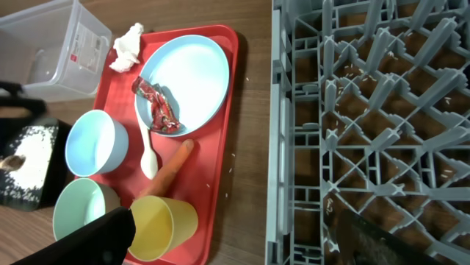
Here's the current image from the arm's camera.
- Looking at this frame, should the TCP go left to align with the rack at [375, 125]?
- No.
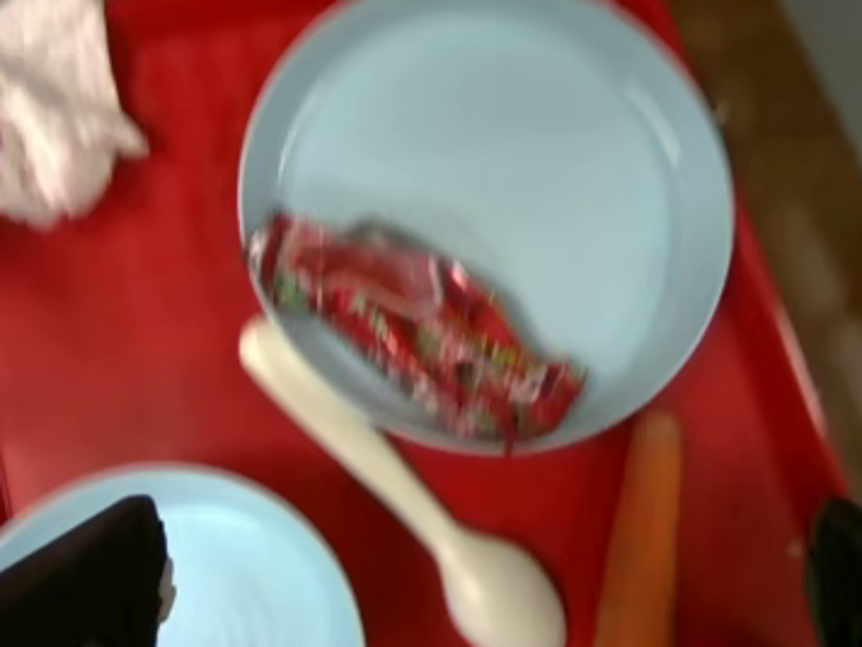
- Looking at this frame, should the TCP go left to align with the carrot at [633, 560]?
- No.
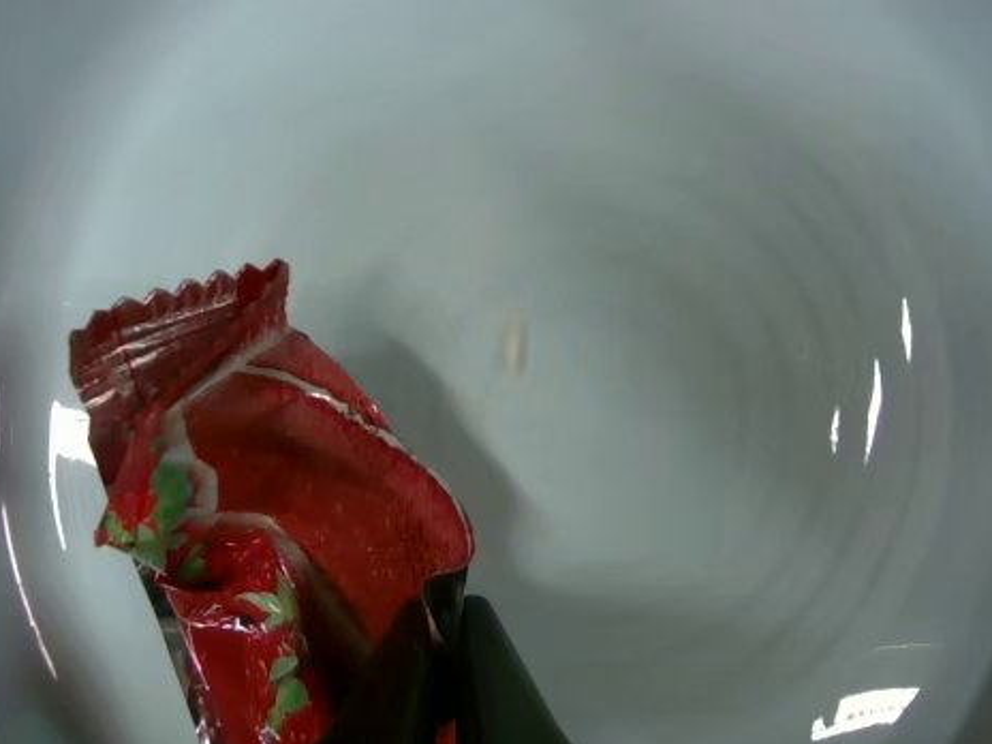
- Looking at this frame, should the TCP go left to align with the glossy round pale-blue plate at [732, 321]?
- No.
